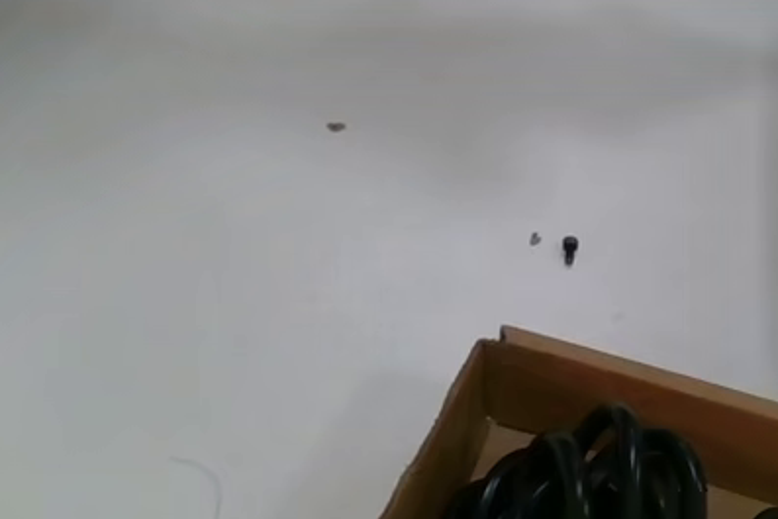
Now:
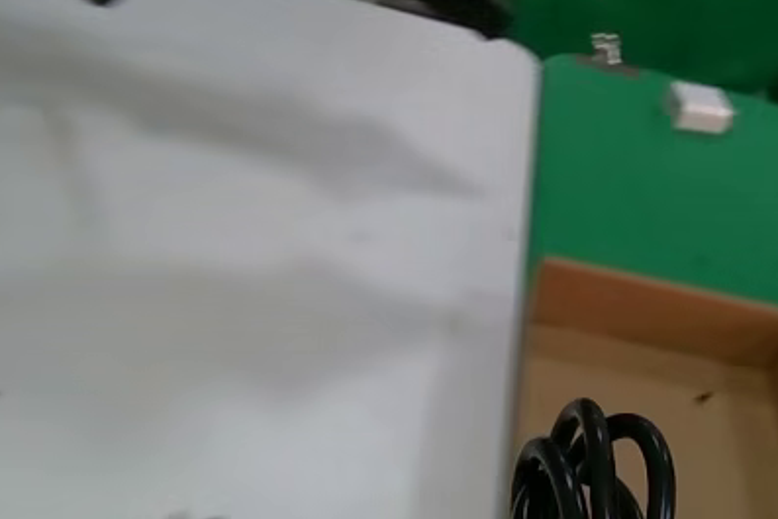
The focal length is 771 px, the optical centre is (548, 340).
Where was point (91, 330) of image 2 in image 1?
[421, 73]
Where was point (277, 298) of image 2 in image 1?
[591, 43]
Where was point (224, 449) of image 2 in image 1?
[569, 180]
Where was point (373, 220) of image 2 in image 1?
out of view
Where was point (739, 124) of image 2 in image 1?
out of view
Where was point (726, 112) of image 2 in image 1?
out of view
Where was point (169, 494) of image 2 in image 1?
[525, 219]
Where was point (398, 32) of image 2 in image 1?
out of view
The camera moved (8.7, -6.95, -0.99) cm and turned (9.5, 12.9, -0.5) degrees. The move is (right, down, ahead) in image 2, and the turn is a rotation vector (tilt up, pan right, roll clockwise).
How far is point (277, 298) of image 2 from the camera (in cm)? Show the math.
Same point in image 1: (591, 43)
Lens distortion: small
With the camera's turn undone = (591, 43) rotated by (-9.5, -12.9, 0.5) degrees = (420, 180)
Shift in x = 420 - 277 = 143 px
Pixels from centre = 420 - 548 = -128 px
Depth = (focal length × move right - pixels from centre × move ahead) / shift = (771 × 8.7 - (-128) × (-0.99)) / 143 = (6707.7 - 126.72) / 143 = 6580.98 / 143 = 46.0 cm
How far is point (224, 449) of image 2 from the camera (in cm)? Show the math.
Same point in image 1: (569, 180)
Lens distortion: small
With the camera's turn undone = (569, 180) rotated by (-9.5, -12.9, 0.5) degrees = (395, 308)
Shift in x = 395 - 224 = 171 px
Pixels from centre = 395 - 548 = -153 px
Depth = (focal length × move right - pixels from centre × move ahead) / shift = (771 × 8.7 - (-153) × (-0.99)) / 171 = (6707.7 - 151.47) / 171 = 6556.23 / 171 = 38.3 cm
